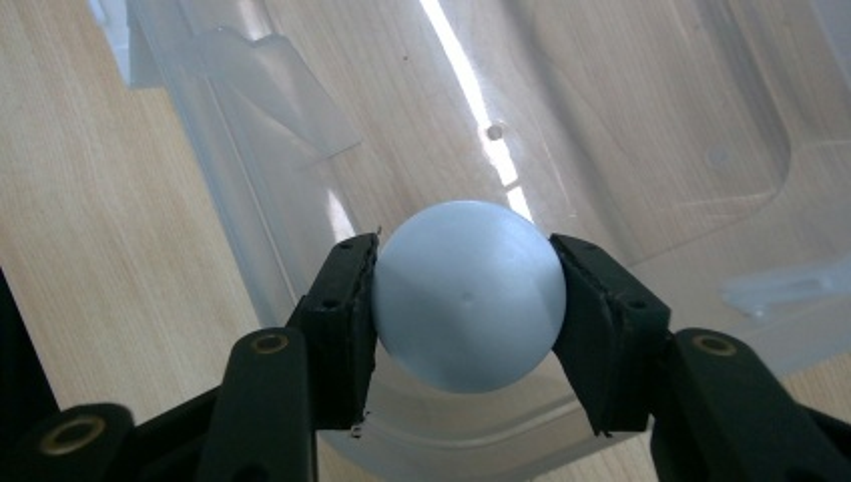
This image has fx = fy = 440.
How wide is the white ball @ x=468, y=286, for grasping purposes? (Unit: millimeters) I'd say 37 millimeters.
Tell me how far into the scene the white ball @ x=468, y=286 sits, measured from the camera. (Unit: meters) 0.081 meters or so.
